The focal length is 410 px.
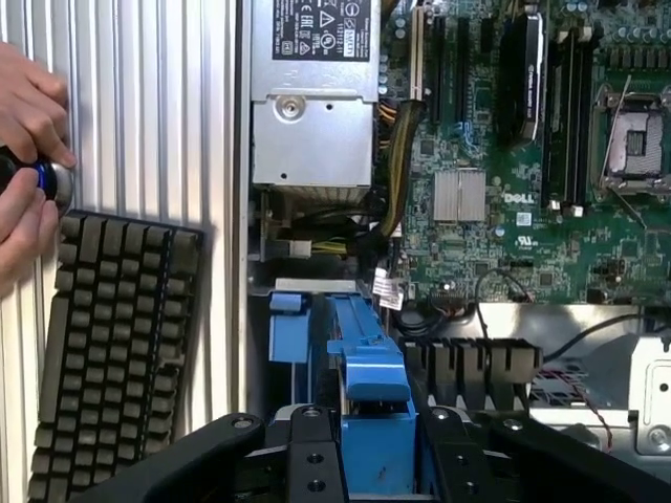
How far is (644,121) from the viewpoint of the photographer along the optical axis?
1.173 feet

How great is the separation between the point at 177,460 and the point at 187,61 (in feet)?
1.258

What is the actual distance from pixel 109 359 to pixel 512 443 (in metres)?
0.365

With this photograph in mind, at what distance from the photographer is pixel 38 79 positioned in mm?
358

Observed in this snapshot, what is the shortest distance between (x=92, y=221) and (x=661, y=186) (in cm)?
49.7

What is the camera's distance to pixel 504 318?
380mm

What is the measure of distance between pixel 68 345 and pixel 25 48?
279 millimetres

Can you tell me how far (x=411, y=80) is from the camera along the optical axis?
0.347 metres

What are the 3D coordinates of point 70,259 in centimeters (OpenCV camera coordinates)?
(-23.0, 0.3, 35.6)

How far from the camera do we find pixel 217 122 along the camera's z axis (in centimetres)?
38.4

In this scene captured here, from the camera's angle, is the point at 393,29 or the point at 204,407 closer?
the point at 393,29

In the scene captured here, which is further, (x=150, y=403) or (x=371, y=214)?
(x=150, y=403)

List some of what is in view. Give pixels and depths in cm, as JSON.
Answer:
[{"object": "table", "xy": [148, 106], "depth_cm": 38.3}, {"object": "small round knob", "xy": [51, 179], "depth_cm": 36.4}, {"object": "blue bay bracket", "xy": [284, 325], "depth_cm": 23.1}, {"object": "power supply", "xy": [314, 116], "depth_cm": 21.5}, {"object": "motherboard", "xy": [524, 240], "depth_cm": 36.6}, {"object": "disk", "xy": [373, 409], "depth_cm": 12.0}]

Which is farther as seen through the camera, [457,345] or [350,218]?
[350,218]

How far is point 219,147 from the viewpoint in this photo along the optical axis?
0.386 meters

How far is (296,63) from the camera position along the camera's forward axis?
21.3cm

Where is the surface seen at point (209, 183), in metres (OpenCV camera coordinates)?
(-0.118, -0.068, 0.388)

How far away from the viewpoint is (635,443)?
0.961ft
